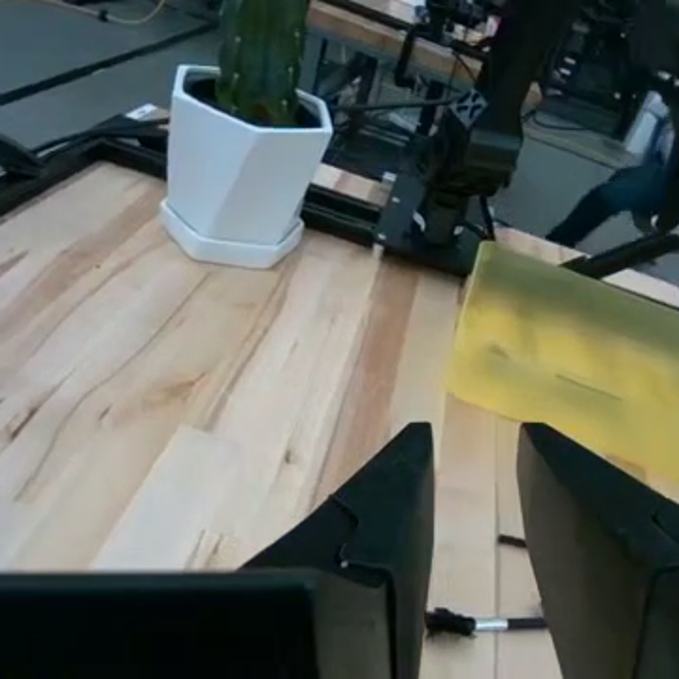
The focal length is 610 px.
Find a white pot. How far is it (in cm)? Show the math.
Position in the image: (242, 166)
Endpoints: (168, 154), (305, 188)
Size in pixels = √((305 − 168)² + (188 − 154)²) = 141 px
True size ≈ 11.7 cm
Distance = focal length × true size / size in pixels = 610 × 11.7 / 141 = 50.6 cm
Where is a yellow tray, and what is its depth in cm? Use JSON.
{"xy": [581, 359], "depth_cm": 61.0}
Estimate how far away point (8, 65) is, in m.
2.85
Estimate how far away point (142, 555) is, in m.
0.32
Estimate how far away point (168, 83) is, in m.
3.27
